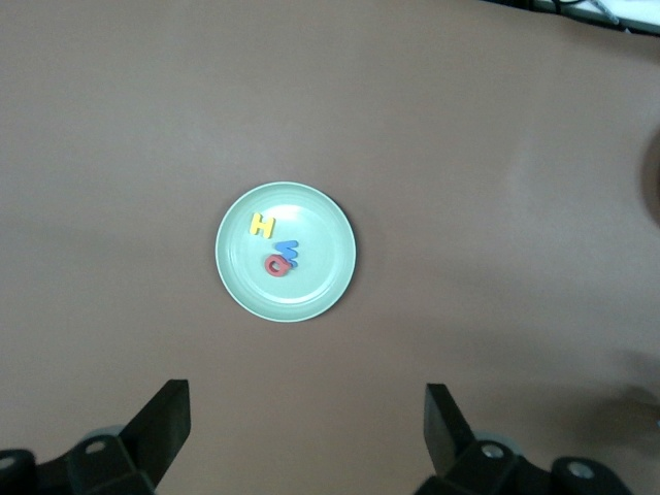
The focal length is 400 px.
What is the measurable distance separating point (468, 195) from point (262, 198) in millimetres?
295

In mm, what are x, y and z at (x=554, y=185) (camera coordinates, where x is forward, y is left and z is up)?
(562, -313, 95)

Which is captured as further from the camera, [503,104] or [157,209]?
[157,209]

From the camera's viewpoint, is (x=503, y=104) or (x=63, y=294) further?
(x=63, y=294)

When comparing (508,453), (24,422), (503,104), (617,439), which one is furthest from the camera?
(24,422)

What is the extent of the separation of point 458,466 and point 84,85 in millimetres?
695

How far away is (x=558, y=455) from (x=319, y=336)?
1.331 feet

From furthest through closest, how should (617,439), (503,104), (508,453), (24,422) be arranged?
1. (24,422)
2. (617,439)
3. (503,104)
4. (508,453)

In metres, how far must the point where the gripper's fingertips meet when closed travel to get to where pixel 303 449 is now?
0.519

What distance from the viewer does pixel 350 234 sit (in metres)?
0.559

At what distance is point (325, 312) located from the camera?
59.7 centimetres

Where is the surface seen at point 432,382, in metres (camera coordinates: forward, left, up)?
(0.599, -0.149, -0.196)

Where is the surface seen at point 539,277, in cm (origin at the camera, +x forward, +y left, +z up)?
(57.6, -29.9, -3.8)

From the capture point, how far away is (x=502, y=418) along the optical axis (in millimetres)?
599

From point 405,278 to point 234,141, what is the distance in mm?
320

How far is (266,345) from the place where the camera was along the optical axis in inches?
23.91

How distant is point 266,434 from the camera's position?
2.039ft

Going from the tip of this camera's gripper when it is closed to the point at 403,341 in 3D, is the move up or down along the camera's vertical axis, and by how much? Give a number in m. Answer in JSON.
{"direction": "down", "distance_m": 0.072}

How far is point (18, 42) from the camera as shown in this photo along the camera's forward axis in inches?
22.96

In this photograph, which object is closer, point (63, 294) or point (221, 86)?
point (221, 86)

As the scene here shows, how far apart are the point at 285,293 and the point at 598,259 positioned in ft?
1.494

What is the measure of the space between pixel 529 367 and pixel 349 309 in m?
0.281

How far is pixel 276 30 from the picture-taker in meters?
0.563

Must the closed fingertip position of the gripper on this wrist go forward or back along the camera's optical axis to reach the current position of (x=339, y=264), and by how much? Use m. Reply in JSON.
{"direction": "forward", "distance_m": 0.413}

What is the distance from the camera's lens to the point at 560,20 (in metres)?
0.542

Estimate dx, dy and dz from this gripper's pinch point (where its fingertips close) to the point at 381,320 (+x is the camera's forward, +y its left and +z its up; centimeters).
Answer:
(43.0, -8.1, -3.9)

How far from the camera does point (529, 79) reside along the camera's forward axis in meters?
0.551
